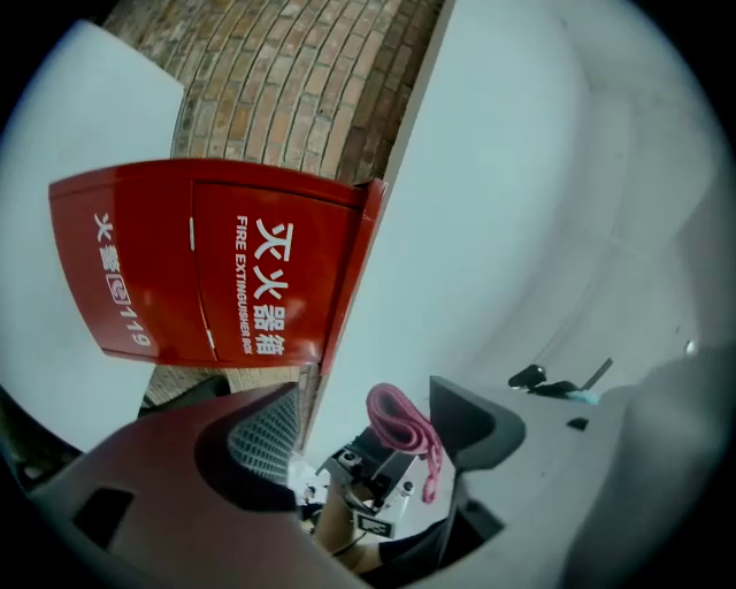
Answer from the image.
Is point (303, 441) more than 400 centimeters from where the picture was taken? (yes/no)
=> no
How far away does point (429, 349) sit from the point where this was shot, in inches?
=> It's 43.6 inches away.
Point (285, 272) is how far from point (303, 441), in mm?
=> About 2657 millimeters, straight-line.
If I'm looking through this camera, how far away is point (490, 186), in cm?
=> Close to 55.0 centimeters.
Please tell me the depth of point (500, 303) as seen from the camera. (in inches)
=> Depth: 46.5 inches.
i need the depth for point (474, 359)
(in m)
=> Looks like 1.767 meters.
